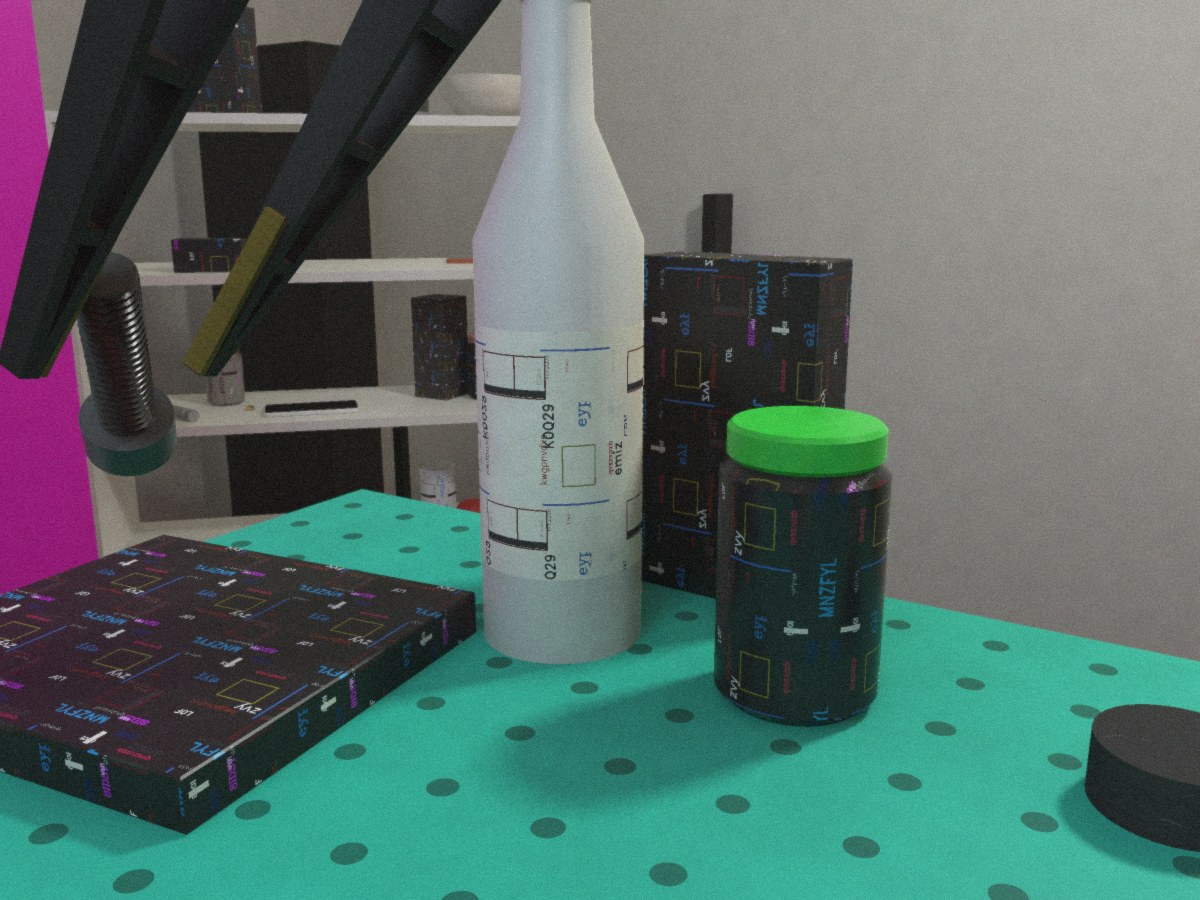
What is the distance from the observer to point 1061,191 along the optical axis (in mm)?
2543

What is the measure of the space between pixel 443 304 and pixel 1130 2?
169.7 cm

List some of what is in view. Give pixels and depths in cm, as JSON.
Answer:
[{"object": "bolt", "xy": [122, 378], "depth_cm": 20.9}]

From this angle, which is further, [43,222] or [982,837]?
[982,837]

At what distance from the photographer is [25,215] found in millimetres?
886

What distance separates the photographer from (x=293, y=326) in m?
2.804

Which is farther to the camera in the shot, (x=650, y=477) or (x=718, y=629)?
(x=650, y=477)

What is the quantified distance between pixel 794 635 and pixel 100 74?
0.318 m

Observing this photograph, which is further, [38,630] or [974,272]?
[974,272]

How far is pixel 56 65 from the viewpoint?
2.705m

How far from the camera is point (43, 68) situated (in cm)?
267.8

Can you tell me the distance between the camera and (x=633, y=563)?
493 millimetres

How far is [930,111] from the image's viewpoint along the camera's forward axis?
266.6 cm

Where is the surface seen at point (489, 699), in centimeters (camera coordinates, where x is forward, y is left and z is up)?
(45.1, 4.6, -10.5)

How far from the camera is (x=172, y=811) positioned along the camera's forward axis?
357 millimetres

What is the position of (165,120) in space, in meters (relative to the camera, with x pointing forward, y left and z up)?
(0.177, 0.072, 0.054)

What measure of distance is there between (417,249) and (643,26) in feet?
3.605

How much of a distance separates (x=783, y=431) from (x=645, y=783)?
5.50 inches
